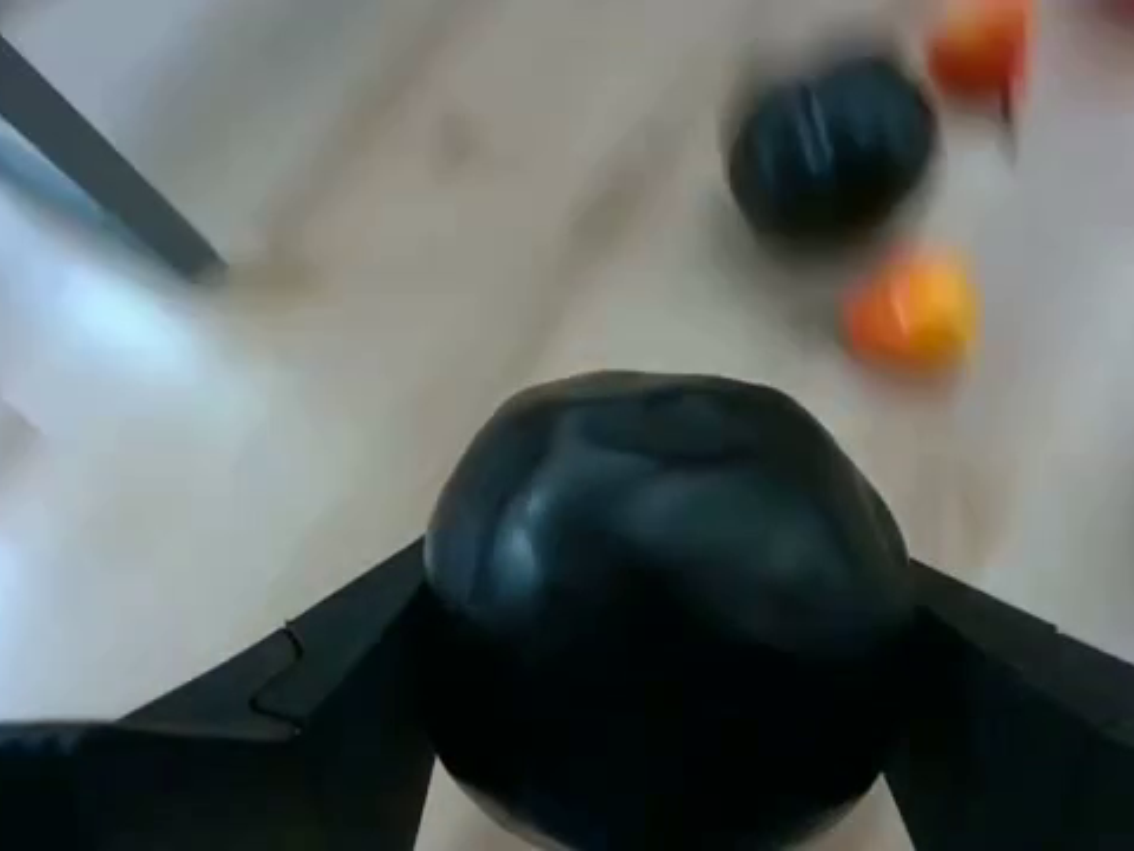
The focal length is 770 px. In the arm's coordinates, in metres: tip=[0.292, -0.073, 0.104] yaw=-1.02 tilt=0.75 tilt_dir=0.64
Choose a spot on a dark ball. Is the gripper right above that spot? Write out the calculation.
Dark ball: pixel (657, 601)
Spot straight below the gripper: (646, 566)
Error right in the image ≈ 0.000 m
Error up in the image ≈ -0.012 m
Image right, in the arm's axes = (cos(yaw), sin(yaw)) = (cos(-1.02), sin(-1.02)) = (0.523, -0.852)
Image up, in the arm's axes = (-sin(yaw), cos(yaw)) = (0.852, 0.523)
Move = error right × image right + error up × image up = 0.000 × (0.523, -0.852) + (-0.012) × (0.852, 0.523) = (-0.010, -0.006) m
Target = tip + move = (0.292, -0.073) + (-0.010, -0.006) = (0.282, -0.079) m
Length of the move = √((-0.010)² + (-0.006)²) = 0.012 m
Lined up (within 0.02 m)? 0.012 < 0.02, so yes
